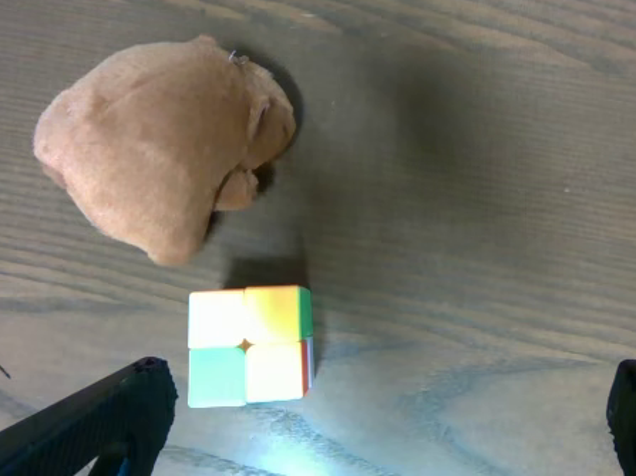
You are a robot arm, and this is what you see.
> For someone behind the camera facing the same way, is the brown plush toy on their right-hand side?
no
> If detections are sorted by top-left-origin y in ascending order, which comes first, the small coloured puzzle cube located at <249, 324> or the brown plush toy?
the brown plush toy
